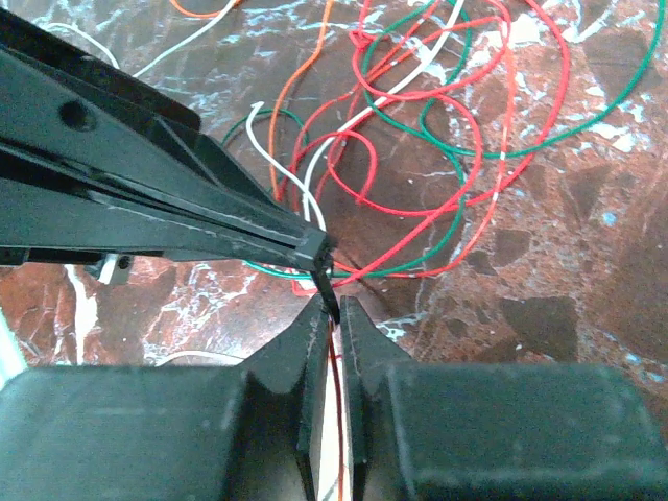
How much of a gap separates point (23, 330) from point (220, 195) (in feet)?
0.872

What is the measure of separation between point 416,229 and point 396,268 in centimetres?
2.0

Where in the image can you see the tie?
(328, 284)

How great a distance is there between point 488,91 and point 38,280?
31.9 cm

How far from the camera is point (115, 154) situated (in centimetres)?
10.7

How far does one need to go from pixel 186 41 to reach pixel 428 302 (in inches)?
9.71

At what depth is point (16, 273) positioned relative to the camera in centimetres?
30.9

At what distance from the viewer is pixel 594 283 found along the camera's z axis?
0.479 ft

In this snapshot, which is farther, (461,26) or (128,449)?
(461,26)

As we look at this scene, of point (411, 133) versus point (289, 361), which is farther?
point (411, 133)

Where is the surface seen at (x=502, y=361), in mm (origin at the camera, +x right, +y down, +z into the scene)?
(62, 41, 153)

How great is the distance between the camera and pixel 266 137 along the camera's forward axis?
22.9cm

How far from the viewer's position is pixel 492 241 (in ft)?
0.540

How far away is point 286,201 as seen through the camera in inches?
8.40

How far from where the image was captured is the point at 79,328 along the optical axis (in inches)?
10.32

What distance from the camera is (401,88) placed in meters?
0.199

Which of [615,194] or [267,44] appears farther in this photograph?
[267,44]

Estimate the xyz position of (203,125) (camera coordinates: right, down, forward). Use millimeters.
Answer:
(-83, -80, 254)
